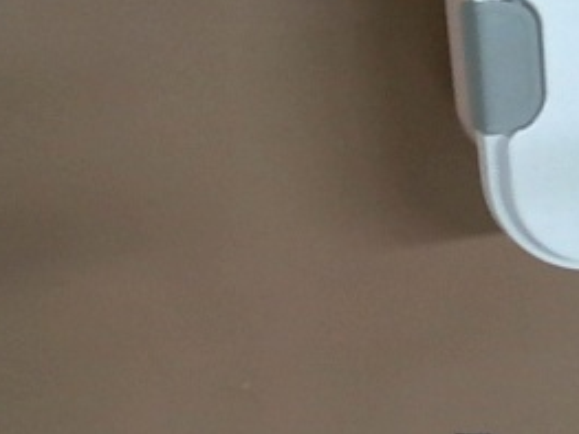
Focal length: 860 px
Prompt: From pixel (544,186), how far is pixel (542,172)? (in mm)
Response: 7 mm

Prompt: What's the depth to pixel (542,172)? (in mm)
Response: 420 mm

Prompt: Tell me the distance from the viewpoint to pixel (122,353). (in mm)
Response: 600 mm

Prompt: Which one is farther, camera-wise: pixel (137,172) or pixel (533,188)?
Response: pixel (137,172)

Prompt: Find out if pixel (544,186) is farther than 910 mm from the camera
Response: no

